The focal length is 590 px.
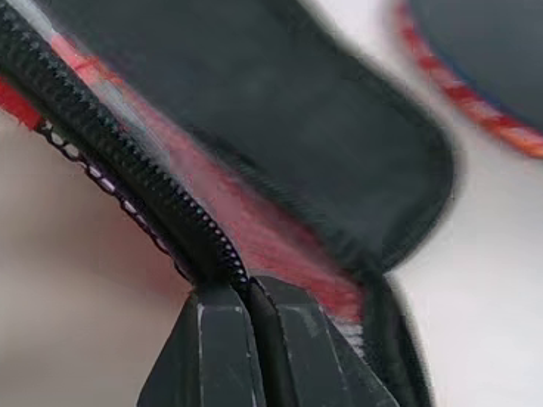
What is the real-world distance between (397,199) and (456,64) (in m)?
0.109

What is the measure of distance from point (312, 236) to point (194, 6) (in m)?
0.125

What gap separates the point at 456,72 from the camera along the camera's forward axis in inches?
11.63

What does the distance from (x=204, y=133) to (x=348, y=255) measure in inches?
2.68

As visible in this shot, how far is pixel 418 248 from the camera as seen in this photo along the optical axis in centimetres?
22.6

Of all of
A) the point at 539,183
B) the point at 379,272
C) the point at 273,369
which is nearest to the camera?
the point at 273,369

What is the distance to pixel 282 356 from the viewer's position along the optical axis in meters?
0.070

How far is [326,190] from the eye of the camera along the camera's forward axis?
21.5cm

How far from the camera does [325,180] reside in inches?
8.60

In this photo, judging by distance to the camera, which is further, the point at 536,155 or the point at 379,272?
the point at 536,155

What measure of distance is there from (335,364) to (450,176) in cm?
19.6

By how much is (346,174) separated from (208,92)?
0.202ft

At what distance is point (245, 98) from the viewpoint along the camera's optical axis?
0.769ft

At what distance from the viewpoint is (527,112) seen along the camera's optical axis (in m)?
0.292

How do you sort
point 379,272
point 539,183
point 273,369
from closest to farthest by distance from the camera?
point 273,369, point 379,272, point 539,183

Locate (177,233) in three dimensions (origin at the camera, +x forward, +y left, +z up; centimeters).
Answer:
(8.8, 1.4, -0.5)

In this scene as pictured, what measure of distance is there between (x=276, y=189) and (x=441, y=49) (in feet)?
0.478

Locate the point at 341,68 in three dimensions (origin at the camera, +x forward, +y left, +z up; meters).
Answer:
(0.263, -0.029, 0.058)

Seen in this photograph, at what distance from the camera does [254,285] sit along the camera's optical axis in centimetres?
8.7

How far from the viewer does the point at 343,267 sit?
0.191 meters

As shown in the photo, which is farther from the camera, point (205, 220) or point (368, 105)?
point (368, 105)

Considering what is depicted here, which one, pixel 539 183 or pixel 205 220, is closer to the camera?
pixel 205 220

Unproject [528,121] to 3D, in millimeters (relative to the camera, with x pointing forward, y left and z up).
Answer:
(289, -118, 37)
